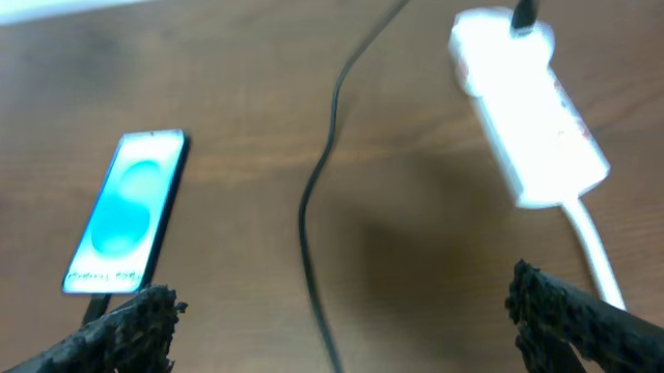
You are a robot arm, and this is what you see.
The approach-axis offset between the TCP and the phone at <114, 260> is 6.0 in.
Distance from the claw tips to the white adapter at <552, 161> is estimated at 9.6 in.
Taken left-right from the claw, the phone is located 7.1 in to the left.
